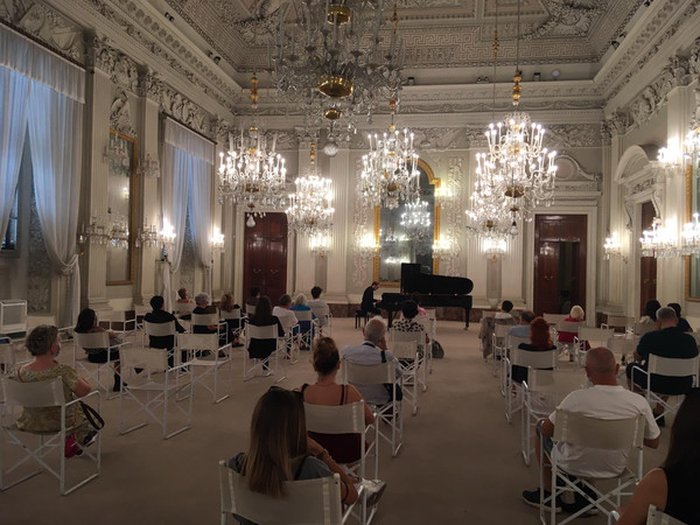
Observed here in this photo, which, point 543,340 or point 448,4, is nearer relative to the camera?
point 543,340

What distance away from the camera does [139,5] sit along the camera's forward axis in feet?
31.4

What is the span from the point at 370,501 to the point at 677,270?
8573mm

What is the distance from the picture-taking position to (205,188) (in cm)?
1358

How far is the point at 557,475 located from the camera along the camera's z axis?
308cm

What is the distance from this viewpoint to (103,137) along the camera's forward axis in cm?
913

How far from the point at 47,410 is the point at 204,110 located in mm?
11355

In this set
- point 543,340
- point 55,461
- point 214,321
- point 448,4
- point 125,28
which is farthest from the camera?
point 448,4

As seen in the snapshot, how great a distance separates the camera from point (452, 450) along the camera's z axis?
14.0 ft

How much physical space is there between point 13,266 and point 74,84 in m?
3.10

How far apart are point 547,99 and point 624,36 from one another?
2.69 metres

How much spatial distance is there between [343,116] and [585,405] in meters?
5.48

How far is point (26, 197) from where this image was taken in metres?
8.14

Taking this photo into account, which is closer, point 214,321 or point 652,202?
point 214,321

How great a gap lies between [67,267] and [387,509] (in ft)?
23.3

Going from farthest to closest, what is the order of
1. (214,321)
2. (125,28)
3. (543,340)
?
(125,28) → (214,321) → (543,340)

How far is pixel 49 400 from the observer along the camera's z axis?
3.28 meters

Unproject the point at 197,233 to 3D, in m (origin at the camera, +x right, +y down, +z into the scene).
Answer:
(-3.90, -0.73, 13.07)

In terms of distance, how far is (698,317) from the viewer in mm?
8328

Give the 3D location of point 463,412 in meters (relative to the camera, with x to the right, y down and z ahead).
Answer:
(1.21, 1.59, 5.42)

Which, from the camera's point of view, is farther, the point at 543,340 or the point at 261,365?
the point at 261,365

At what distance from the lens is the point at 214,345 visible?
209 inches

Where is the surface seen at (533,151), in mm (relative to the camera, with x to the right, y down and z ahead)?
(3084, -1870, 8555)
